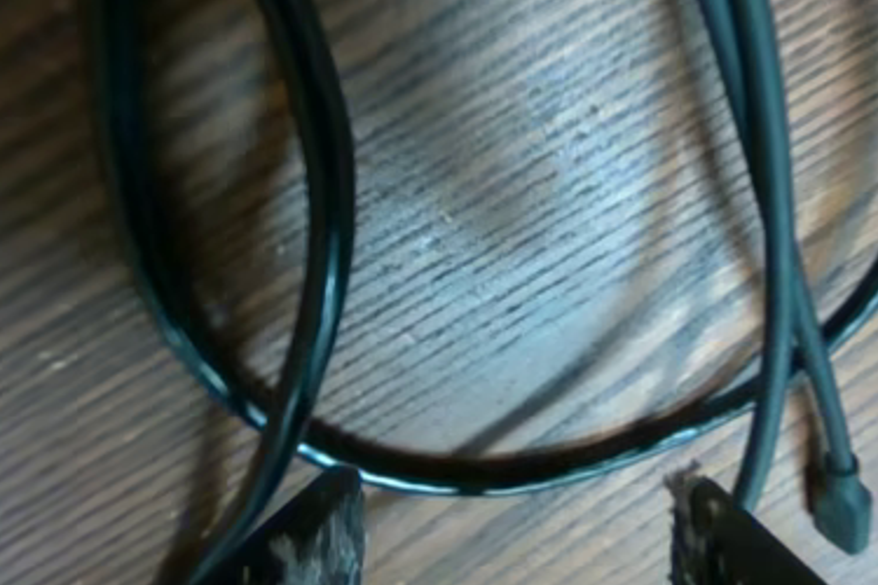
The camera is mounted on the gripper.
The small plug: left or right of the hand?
right
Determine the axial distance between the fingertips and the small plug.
5.5 cm
